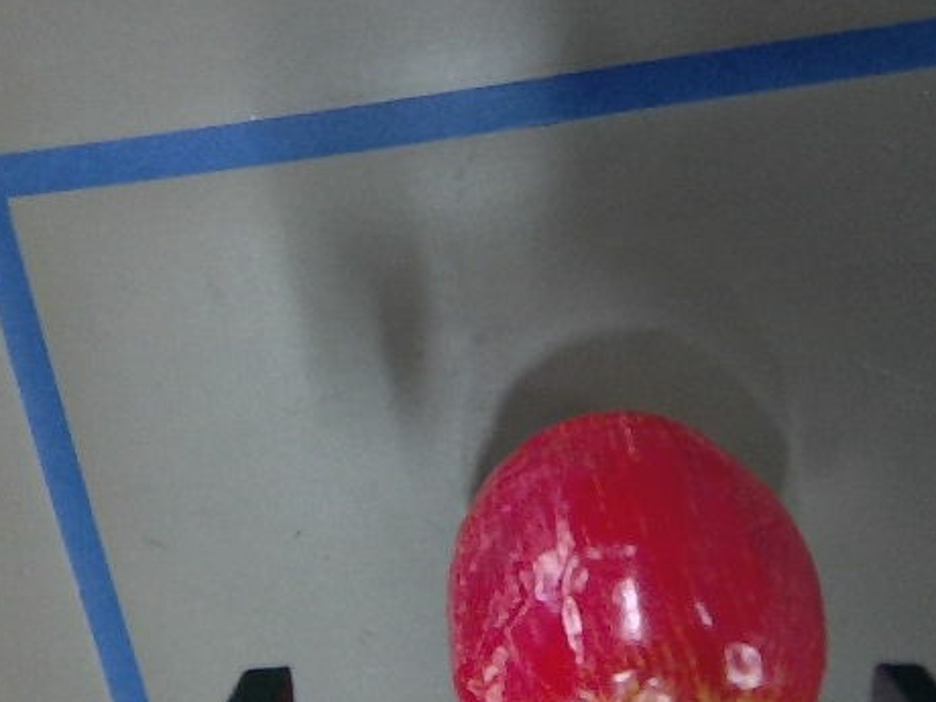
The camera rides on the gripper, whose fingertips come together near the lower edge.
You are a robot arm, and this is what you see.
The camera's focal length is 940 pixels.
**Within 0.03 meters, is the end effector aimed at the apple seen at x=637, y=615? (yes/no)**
Yes

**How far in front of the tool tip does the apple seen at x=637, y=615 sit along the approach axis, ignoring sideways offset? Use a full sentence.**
The fingertips would come level with the apple seen at x=637, y=615 after a forward move of 0.01 meters.

